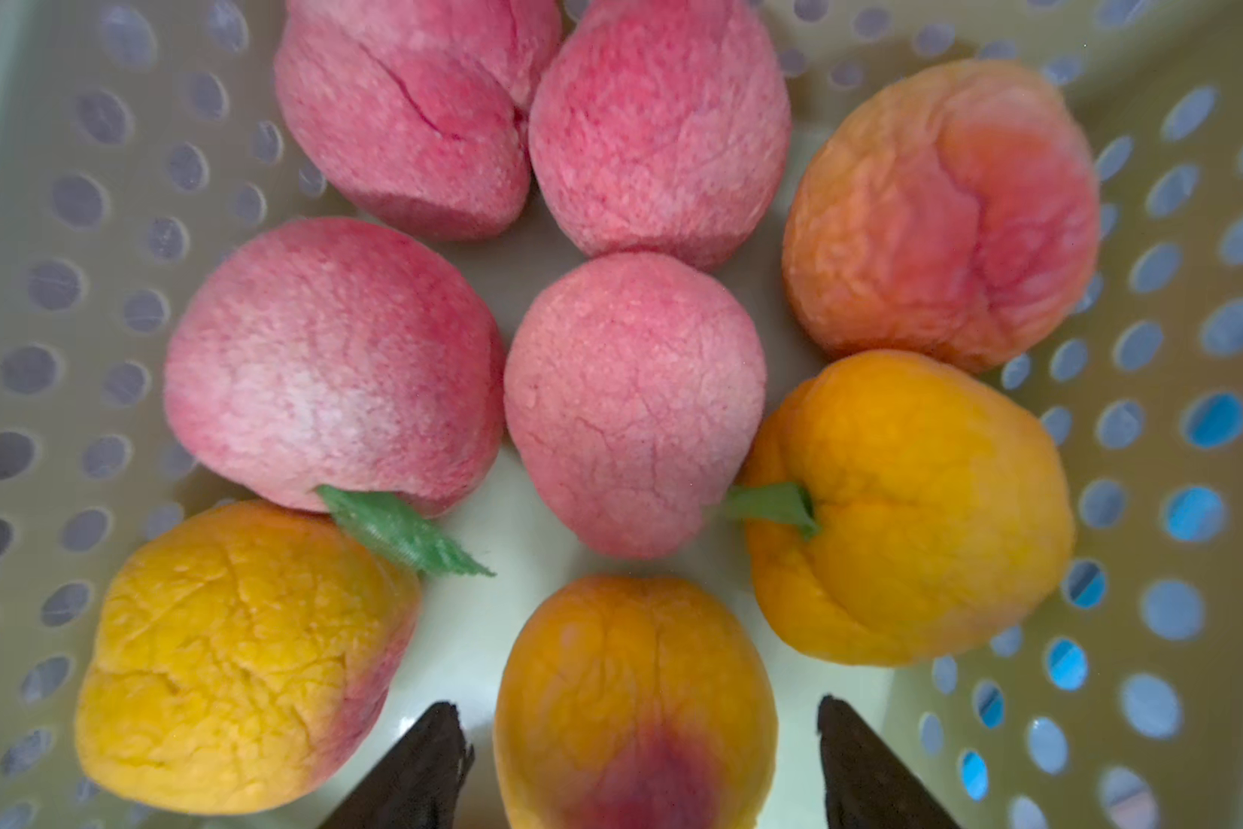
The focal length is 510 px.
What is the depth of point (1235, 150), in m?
0.087
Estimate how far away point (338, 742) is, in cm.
11.6
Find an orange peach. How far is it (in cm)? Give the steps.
Position in the image: (626, 650)
Edge pixels: (494, 737), (777, 737)
Apparent size = 777 - 494 = 283 px
Physical size ≈ 5.9 cm
Depth = focal length × physical size / apparent size = 510 × 5.9 / 283 = 10.6 cm
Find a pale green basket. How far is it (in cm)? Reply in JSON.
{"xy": [1182, 392], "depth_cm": 8.6}
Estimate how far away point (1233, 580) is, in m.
0.074
